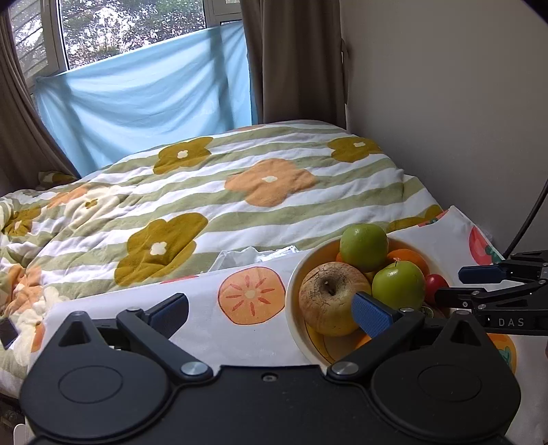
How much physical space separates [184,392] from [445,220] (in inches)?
17.52

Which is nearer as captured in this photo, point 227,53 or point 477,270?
point 477,270

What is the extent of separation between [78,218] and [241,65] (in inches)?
46.39

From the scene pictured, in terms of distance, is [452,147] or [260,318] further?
[452,147]

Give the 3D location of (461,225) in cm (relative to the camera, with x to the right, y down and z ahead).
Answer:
(31.2, -1.8, 33.2)

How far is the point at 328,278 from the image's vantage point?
0.23 metres

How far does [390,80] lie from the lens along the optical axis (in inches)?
35.03

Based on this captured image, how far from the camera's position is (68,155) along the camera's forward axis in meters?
1.19

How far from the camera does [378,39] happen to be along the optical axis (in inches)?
32.38

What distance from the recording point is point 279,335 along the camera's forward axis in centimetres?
26.6

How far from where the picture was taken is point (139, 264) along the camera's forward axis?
63.6cm

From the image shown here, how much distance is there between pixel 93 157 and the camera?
4.181 feet

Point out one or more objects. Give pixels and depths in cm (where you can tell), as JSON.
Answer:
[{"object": "brown apple", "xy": [325, 301], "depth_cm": 22.2}, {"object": "dark cable", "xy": [530, 218]}, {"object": "bowl", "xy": [291, 307], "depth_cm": 25.2}]

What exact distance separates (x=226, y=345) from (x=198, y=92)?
1.44m

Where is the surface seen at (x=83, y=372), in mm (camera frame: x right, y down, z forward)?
(-51, 37, 48)

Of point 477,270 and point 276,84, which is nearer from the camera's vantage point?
point 477,270

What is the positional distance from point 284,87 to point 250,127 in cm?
32.8

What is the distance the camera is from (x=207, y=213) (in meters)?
0.74
